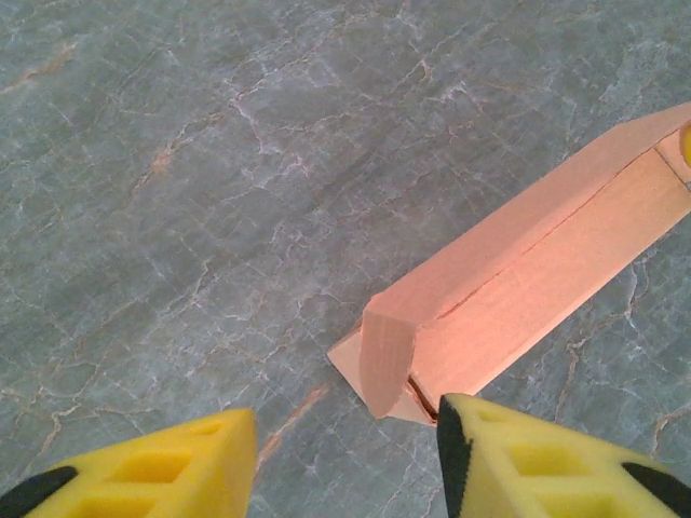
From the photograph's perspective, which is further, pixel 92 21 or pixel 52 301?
pixel 92 21

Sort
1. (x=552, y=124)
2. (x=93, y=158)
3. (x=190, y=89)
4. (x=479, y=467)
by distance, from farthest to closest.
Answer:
(x=552, y=124)
(x=190, y=89)
(x=93, y=158)
(x=479, y=467)

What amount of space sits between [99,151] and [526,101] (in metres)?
0.294

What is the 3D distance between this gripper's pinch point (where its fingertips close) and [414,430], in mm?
157

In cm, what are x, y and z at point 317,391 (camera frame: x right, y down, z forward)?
(-1.2, 7.2, 23.3)

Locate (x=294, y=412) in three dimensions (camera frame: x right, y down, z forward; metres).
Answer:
(-0.025, 0.082, 0.228)

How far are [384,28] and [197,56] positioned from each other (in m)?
0.138

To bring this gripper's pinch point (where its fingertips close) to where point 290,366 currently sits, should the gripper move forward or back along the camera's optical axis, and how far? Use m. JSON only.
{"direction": "forward", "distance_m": 0.142}

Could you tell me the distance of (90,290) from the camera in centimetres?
23.3

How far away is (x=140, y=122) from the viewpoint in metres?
0.268

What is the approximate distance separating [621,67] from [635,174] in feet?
0.763

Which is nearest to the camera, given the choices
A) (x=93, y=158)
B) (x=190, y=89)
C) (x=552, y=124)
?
(x=93, y=158)

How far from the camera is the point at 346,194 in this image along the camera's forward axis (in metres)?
0.271

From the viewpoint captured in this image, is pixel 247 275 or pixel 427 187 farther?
pixel 427 187

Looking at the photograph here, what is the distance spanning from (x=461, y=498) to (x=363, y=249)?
0.194 metres

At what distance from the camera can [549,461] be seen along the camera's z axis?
7.0cm

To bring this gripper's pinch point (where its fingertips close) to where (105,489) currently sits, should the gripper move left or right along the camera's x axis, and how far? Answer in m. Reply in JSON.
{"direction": "left", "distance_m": 0.035}

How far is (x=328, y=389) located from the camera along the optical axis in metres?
0.234

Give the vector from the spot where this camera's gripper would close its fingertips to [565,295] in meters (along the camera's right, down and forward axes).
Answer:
(0.079, -0.022, 0.058)

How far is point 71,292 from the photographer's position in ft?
0.761

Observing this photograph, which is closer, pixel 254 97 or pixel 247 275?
pixel 247 275

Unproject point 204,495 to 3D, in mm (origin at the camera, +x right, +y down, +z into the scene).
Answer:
(-20, 34, 61)

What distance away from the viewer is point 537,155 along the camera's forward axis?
0.298m

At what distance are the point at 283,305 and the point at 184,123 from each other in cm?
13.5

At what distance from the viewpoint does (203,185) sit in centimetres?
26.0

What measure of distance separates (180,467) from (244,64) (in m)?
0.280

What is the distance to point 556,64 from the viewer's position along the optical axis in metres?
0.327
